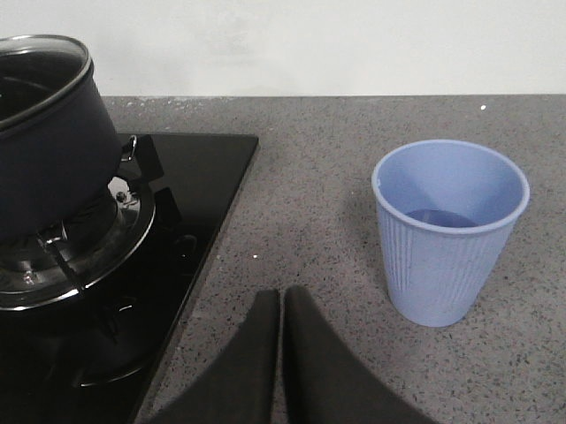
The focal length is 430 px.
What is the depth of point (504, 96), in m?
0.489
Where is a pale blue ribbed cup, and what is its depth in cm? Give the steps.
Pixel: (453, 198)
Edges: (390, 297), (473, 144)
Size in the image = sqrt((473 - 390)^2 + (297 - 144)^2) = 174 px
Real size: about 11.3 cm
Distance from the camera = focal length * real size / size in the image = 430 * 11.3 / 174 = 27.9 cm
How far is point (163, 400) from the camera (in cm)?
27.4
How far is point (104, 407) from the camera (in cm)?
26.7
